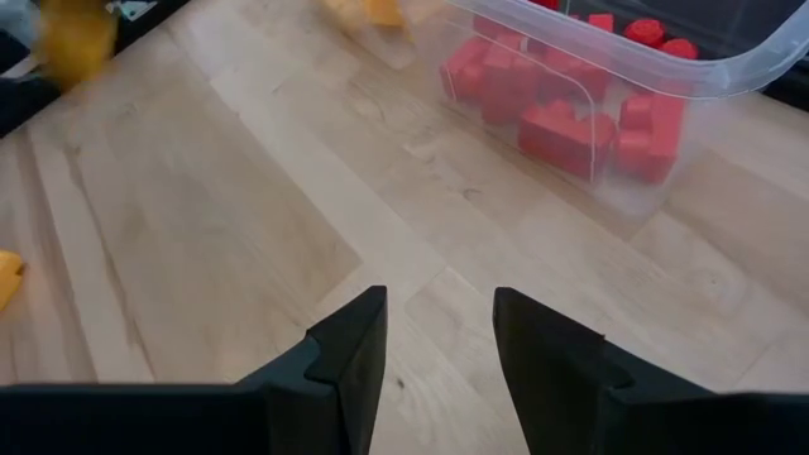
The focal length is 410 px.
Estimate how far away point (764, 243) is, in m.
0.256
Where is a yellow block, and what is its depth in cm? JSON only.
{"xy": [9, 259], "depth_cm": 42.9}
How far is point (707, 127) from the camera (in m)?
0.303
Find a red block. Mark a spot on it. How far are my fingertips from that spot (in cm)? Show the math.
Where the fingertips would meet: at (445, 299), depth ~ 10.9 cm
Red block: at (645, 30), depth ~ 31.2 cm
Forward = object depth - fingertip depth = 31.2 - 10.9 = 20.3 cm
Right of the fingertips ~ 17.4 cm
Down from the fingertips ~ -17.2 cm
Straight-line distance = sqrt(forward**2 + right**2 + down**2) = sqrt(20.3**2 + 17.4**2 + (-17.2)**2) = 31.8 cm
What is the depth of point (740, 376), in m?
0.227
